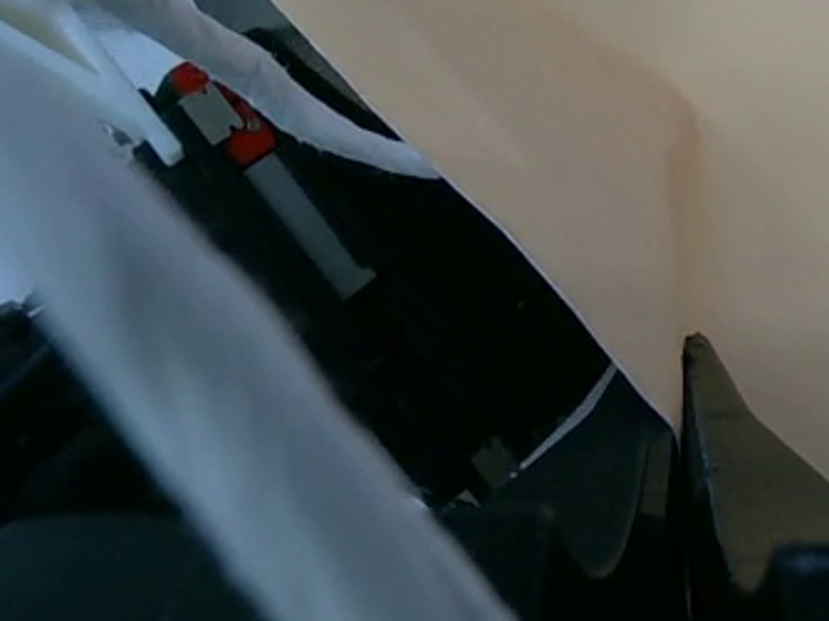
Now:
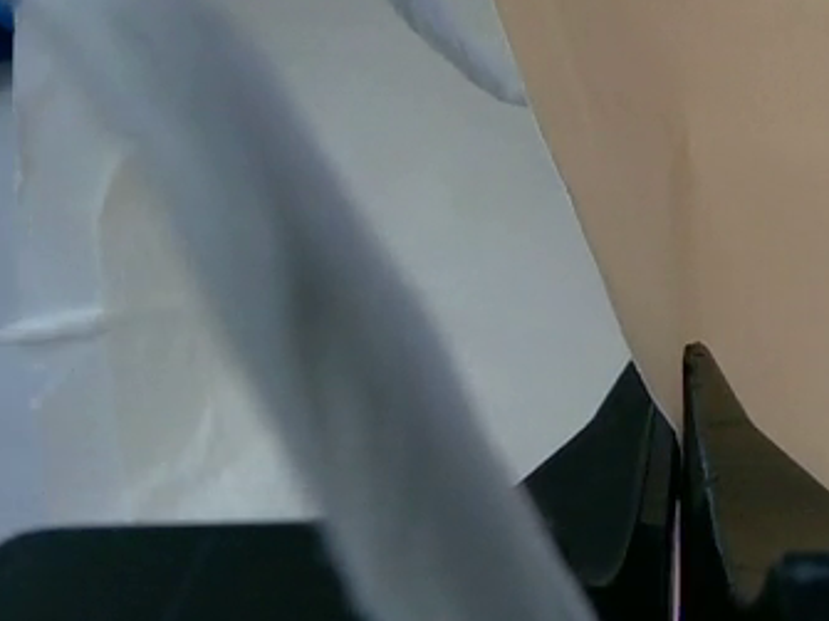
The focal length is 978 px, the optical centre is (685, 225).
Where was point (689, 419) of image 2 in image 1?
on the gripper
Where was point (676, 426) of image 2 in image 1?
on the gripper
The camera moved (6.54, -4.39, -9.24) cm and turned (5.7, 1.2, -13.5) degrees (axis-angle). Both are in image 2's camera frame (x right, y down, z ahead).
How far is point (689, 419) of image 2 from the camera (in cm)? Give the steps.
Match in image 1: it moves with the camera, so can't triangulate
Depth by eye ≈ 11.1 cm
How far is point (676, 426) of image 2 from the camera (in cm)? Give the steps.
Match in image 1: it moves with the camera, so can't triangulate
Depth by eye ≈ 11.1 cm
